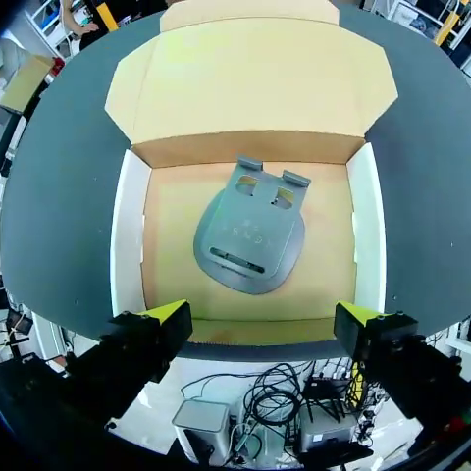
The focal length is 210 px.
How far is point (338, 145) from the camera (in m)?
0.149
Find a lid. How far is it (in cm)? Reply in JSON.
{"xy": [253, 87], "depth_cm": 13.1}
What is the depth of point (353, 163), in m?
0.159
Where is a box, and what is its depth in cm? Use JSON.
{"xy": [127, 235], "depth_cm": 14.3}
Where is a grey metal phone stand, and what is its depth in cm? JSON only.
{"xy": [247, 235], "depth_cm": 14.5}
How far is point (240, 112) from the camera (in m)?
0.133
